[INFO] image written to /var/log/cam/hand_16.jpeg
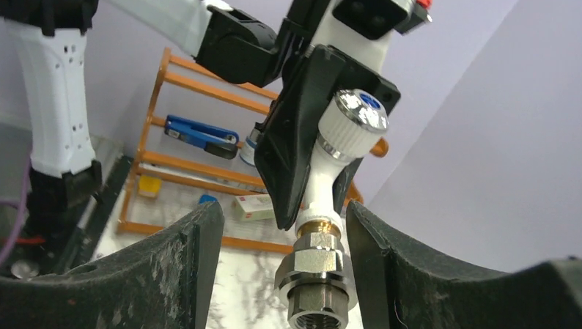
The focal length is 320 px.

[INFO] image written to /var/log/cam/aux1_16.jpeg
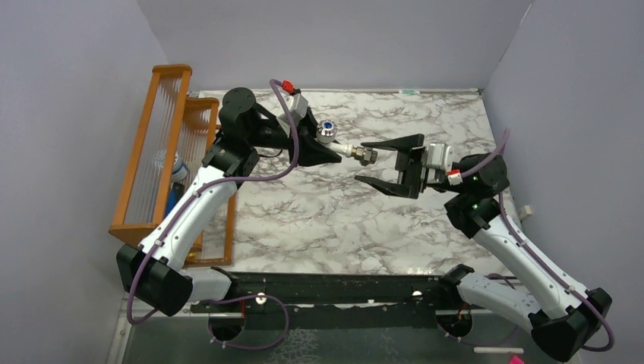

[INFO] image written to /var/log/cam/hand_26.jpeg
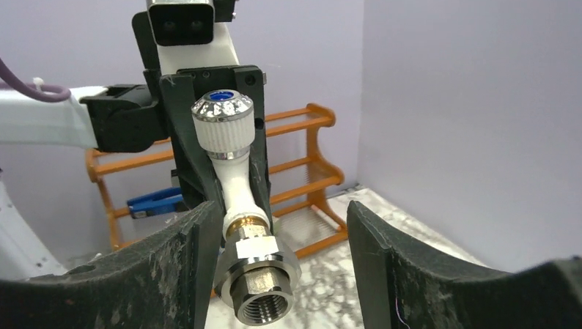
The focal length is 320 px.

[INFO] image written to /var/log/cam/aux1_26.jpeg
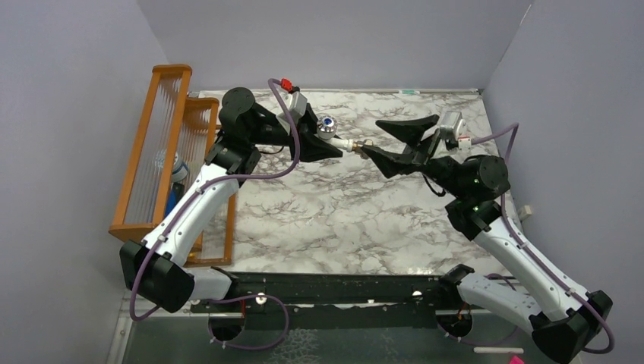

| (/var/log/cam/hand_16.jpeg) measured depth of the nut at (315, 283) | 139 mm |
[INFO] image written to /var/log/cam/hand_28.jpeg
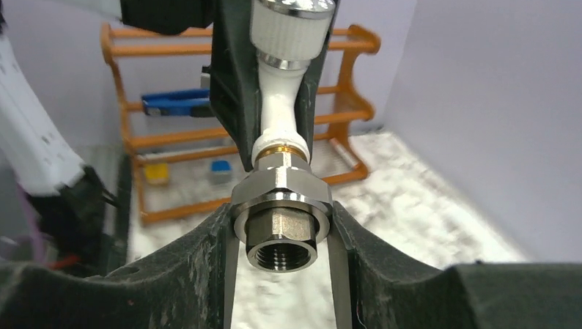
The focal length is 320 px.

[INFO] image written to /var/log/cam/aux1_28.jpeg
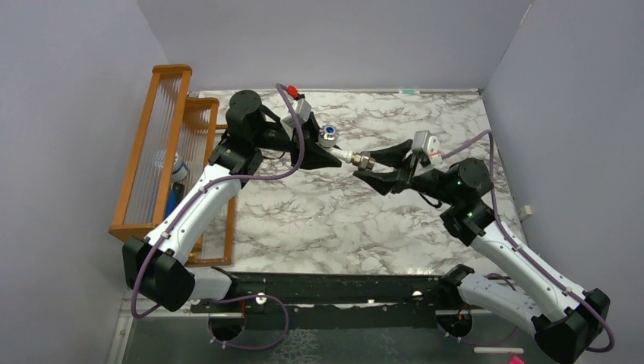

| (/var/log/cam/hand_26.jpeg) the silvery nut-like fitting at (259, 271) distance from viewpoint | 143 mm |
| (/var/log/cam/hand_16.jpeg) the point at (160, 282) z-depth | 81 mm |
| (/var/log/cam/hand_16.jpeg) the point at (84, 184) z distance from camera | 477 mm |
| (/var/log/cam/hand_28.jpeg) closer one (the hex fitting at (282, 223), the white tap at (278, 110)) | the hex fitting |
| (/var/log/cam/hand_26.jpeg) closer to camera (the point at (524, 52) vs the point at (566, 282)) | the point at (566, 282) |
